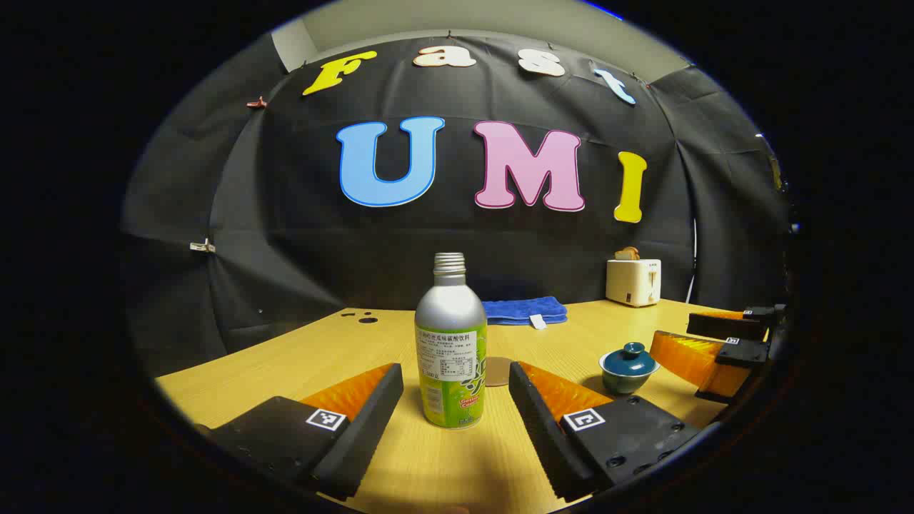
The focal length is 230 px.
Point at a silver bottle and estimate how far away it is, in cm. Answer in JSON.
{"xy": [451, 343], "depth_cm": 16.4}
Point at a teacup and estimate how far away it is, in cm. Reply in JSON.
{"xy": [628, 366], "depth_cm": 16.8}
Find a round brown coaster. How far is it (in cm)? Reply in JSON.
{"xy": [498, 371], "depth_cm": 29.9}
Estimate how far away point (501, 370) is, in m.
0.301
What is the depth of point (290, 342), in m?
0.371
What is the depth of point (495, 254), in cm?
64.8
